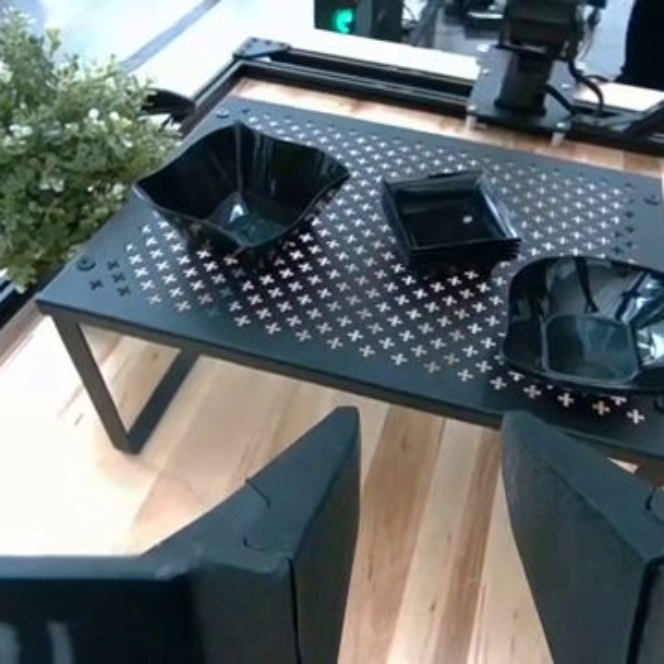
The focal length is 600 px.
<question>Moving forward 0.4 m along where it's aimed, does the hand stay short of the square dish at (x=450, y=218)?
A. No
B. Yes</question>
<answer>A</answer>
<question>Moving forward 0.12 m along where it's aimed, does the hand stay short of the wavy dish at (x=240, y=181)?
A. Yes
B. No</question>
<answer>A</answer>
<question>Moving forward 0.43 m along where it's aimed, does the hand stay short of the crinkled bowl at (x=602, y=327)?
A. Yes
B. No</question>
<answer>B</answer>
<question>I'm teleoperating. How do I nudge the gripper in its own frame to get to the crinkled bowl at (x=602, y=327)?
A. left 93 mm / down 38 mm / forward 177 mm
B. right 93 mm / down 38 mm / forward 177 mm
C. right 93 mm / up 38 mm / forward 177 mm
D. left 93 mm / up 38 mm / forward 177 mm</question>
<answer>B</answer>
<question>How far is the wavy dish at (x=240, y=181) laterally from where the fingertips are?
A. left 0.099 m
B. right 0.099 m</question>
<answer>A</answer>
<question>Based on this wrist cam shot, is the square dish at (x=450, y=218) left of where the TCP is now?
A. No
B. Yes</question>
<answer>A</answer>
